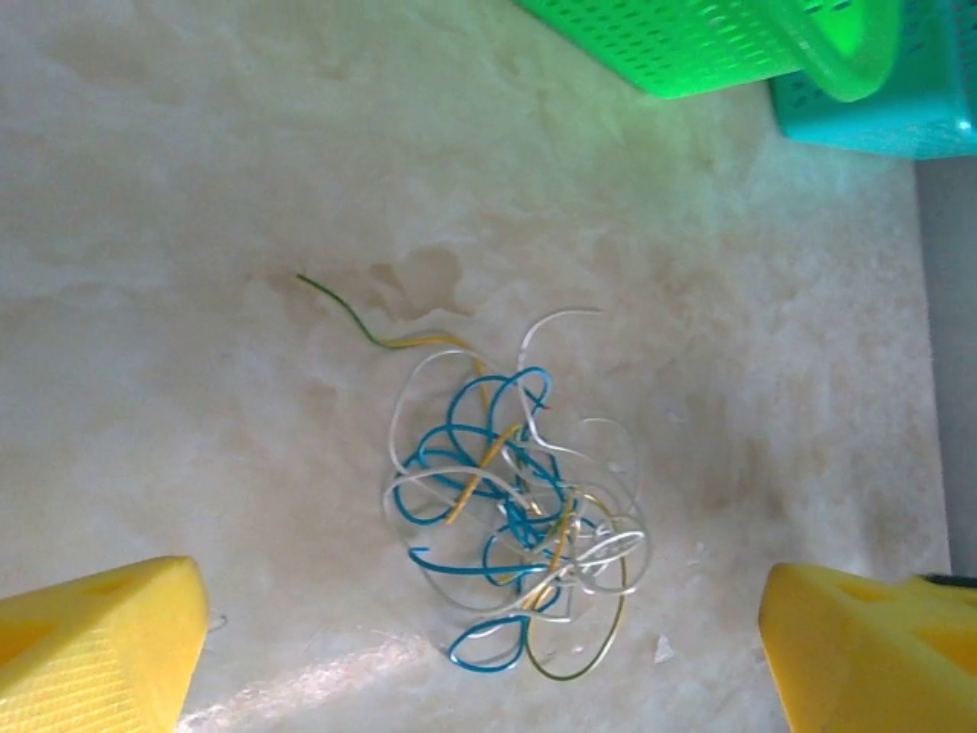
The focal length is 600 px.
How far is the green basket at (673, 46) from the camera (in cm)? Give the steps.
Physical span ≈ 13.8 cm
Edge pixels: (585, 50), (895, 50)
Span in pixels = 895 − 585 = 310 px
Distance from the camera = focal length × physical span ÷ span in pixels = 600 × 13.8 ÷ 310 = 26.7 cm
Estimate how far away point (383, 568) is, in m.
0.203
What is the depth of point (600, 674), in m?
0.264
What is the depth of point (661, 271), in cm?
31.3
